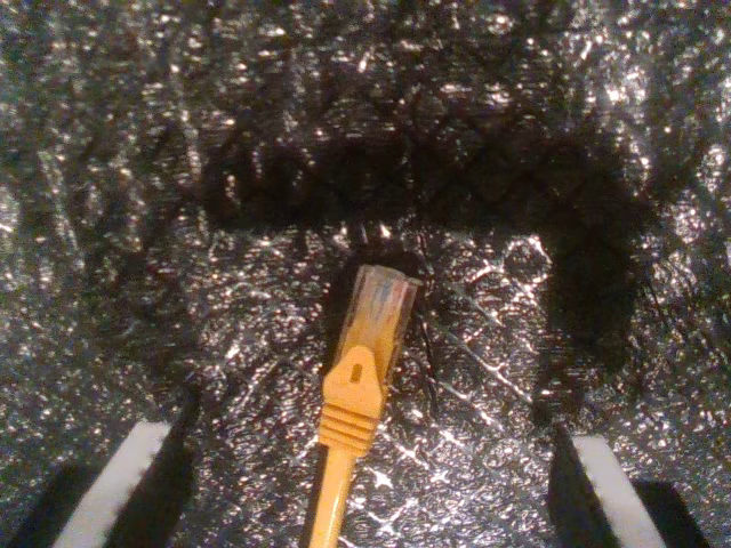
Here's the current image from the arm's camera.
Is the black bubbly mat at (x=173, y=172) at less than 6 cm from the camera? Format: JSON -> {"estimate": false}
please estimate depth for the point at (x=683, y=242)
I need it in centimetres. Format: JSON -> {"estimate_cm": 13.3}
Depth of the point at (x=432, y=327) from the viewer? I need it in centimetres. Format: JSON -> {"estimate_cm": 14.4}
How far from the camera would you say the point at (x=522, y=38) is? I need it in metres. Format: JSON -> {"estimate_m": 0.117}
